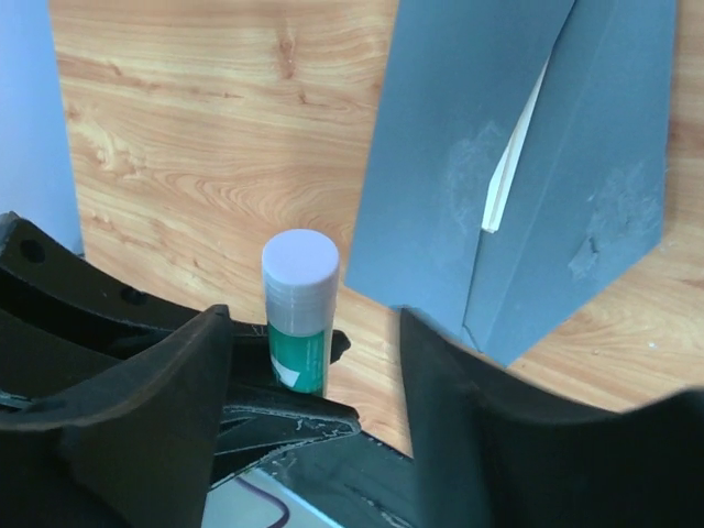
Q: What's the depth to pixel (309,119) (inches)? Tell me briefly.
A: Maybe 13.1 inches.
Q: Camera distance of pixel (695,385) (inches)? Tell me briefly.
A: Around 10.1 inches.
Q: camera-to-pixel (29,40) minus camera-to-pixel (348,66) (inches)? Tell me briefly.
A: About 7.3 inches further away.
Q: Along the viewing direction, how far away is pixel (98,304) (inches)? Tell me briefly.
A: 5.3 inches.
Q: Identify the one closer to the camera: pixel (494,271) or pixel (276,402). Tell me briefly.
A: Going with pixel (276,402).
Q: Could you tell me how far apart pixel (276,402) and pixel (29,40) really are (inches)? Tell me briefly.
A: My estimate is 22.1 inches.
